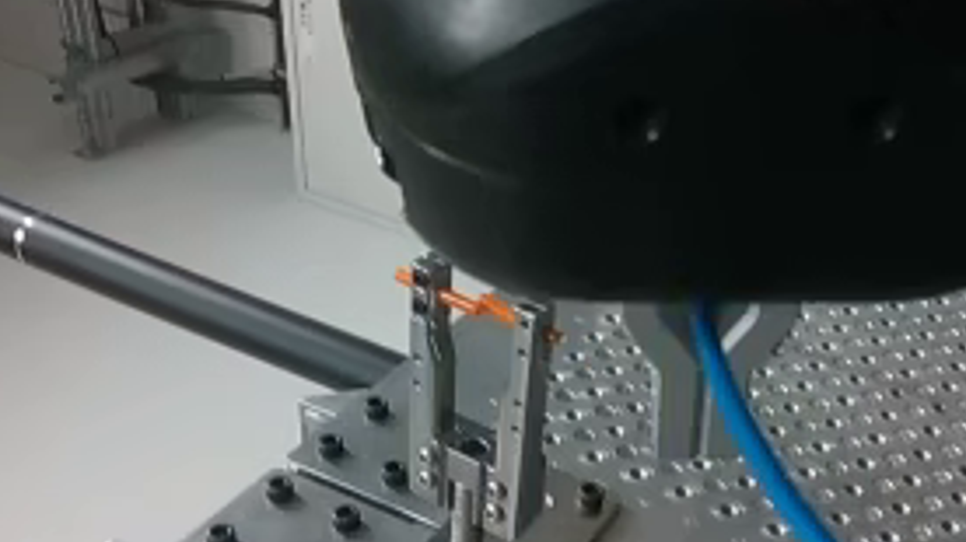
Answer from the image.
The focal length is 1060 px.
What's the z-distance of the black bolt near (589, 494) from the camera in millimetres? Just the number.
410
